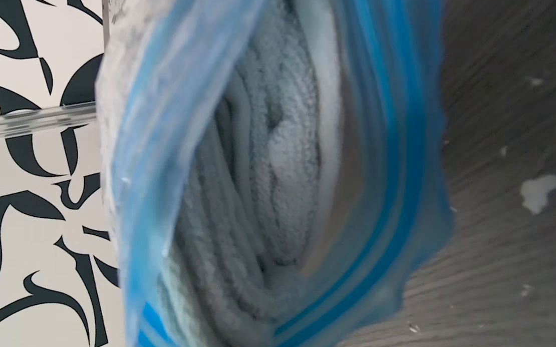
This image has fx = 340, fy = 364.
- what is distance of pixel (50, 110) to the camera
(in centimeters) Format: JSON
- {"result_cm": 71.1}
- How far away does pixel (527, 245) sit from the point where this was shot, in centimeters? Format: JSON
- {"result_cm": 10.4}
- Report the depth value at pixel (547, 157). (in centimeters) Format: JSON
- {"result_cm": 9.5}
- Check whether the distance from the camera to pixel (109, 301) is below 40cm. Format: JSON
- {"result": false}
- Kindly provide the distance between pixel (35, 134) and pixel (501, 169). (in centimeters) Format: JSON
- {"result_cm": 82.8}
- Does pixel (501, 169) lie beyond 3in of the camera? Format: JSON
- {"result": true}
